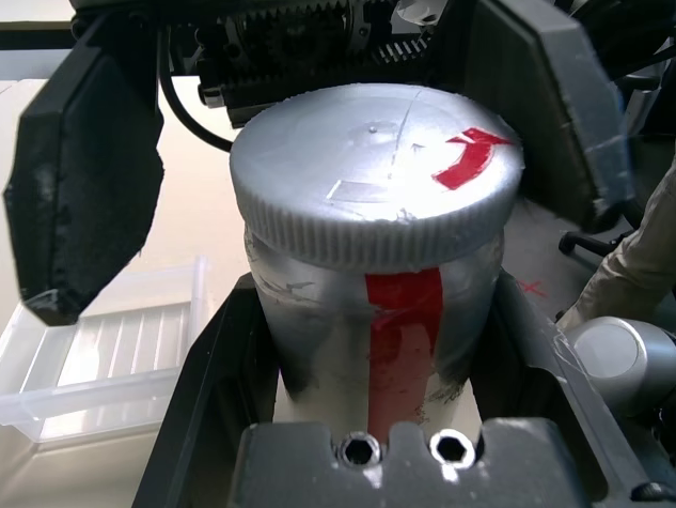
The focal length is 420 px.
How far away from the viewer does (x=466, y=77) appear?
11.1 centimetres

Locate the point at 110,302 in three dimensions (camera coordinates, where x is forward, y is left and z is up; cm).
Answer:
(28.7, 15.7, -3.3)

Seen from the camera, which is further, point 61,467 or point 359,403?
point 61,467

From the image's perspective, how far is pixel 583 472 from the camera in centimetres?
7.2

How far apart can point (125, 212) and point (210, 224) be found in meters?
0.286

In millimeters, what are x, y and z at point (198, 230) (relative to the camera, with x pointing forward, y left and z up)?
(356, 119, 20)

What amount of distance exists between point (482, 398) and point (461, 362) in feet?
0.047

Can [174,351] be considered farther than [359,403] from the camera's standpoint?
Yes

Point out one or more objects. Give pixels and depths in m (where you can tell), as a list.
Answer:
- bottle (395, 340): 0.083 m
- clear box (112, 347)
- cap (376, 159): 0.080 m

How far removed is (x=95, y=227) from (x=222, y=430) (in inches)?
1.89

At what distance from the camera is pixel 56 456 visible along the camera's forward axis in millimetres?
204

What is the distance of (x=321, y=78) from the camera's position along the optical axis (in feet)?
0.418

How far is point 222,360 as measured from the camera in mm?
90

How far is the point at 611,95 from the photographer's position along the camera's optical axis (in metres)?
0.073

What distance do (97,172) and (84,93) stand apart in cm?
1.5

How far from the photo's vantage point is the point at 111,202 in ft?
0.272

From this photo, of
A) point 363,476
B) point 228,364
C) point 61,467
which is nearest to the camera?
point 363,476

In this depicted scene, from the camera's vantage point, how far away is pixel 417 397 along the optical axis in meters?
0.098
